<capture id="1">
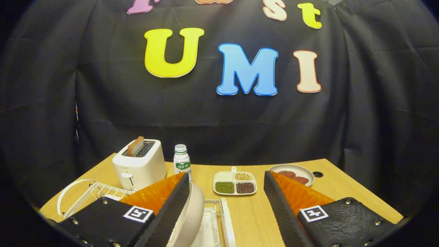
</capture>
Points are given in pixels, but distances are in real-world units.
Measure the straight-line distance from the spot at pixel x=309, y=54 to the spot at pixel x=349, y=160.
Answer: around 83.7 centimeters
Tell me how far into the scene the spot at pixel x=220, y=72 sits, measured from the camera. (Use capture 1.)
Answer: around 76.7 centimeters
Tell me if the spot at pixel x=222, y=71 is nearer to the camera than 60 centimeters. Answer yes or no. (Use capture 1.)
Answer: no
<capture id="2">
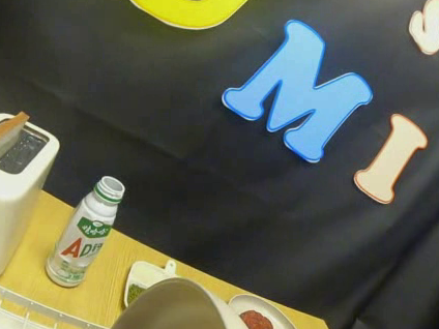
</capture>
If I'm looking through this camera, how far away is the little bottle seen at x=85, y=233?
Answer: around 38.9 centimeters
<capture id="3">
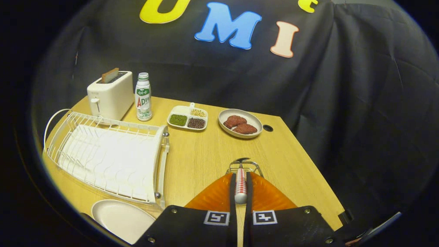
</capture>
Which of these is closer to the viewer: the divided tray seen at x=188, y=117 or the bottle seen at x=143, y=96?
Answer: the bottle
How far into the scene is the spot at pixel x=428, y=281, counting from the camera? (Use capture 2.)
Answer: around 90.6 centimeters
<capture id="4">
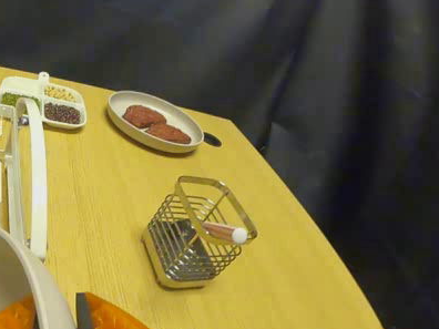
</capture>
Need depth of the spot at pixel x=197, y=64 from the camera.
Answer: around 102.0 centimeters
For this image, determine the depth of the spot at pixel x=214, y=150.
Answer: around 77.3 centimeters
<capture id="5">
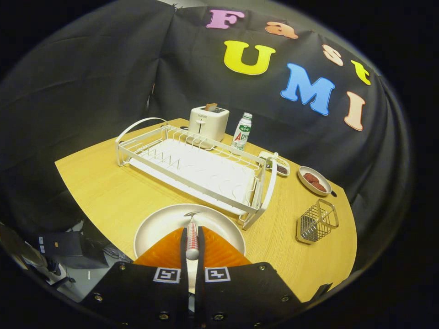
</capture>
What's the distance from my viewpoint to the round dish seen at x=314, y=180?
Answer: around 60.2 centimeters
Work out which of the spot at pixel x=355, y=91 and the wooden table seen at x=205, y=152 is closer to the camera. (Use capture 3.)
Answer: the wooden table seen at x=205, y=152
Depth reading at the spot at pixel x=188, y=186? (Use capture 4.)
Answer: around 57.2 centimeters
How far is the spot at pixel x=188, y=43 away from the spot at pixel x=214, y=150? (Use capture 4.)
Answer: around 40.5 centimeters
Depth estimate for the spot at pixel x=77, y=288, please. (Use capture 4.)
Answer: around 29.5 centimeters
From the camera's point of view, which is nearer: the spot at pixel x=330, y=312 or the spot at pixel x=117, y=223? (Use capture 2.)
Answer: the spot at pixel x=117, y=223
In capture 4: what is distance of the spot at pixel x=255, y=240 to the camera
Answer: around 52.0 centimeters
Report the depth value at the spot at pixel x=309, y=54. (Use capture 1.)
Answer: around 78.2 centimeters
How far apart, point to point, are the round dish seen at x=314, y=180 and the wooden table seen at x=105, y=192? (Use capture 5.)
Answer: around 79.3 centimeters
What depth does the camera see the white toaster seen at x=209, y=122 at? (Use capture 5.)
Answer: around 52.0 centimeters
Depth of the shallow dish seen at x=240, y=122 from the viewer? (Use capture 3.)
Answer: around 63.1 centimeters
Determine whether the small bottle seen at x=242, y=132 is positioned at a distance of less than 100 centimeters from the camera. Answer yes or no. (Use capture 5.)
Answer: yes
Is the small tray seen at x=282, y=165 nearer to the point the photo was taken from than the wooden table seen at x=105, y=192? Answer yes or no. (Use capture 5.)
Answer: no
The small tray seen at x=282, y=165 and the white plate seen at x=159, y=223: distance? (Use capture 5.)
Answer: around 58.3 centimeters
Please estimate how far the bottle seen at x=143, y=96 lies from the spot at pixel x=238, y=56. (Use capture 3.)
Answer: around 58.9 centimeters
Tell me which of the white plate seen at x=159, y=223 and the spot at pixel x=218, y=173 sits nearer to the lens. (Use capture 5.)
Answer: the white plate seen at x=159, y=223
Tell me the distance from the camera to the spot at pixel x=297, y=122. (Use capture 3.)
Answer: around 98.7 centimeters
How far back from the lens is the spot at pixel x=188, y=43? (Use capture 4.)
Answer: around 97.1 centimeters
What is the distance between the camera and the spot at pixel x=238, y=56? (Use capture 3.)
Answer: around 74.2 centimeters
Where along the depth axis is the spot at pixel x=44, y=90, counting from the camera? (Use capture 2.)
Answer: around 65.1 centimeters
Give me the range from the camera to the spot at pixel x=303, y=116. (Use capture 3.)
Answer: around 93.6 centimeters
